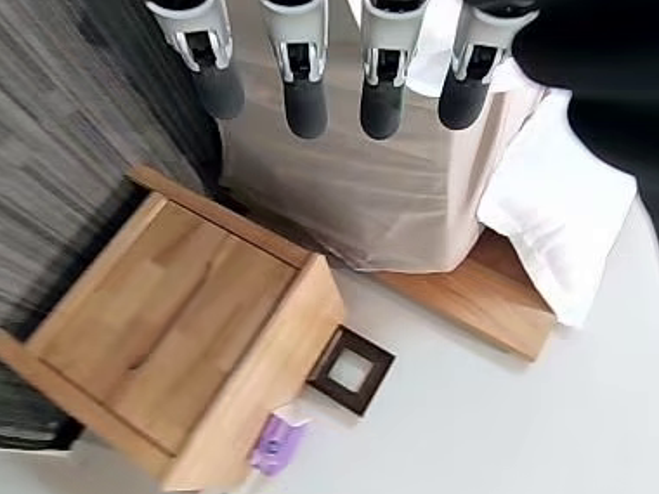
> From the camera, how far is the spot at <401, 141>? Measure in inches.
Approximately 26.9 in.
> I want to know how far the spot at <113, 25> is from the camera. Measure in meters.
Approximately 0.834 m.
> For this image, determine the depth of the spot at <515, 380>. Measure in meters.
Approximately 1.003 m.
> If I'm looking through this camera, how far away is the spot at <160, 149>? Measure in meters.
Approximately 1.027 m.
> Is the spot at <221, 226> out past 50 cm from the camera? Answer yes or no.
Yes.
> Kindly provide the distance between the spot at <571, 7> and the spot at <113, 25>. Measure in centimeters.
Approximately 89.2 cm.
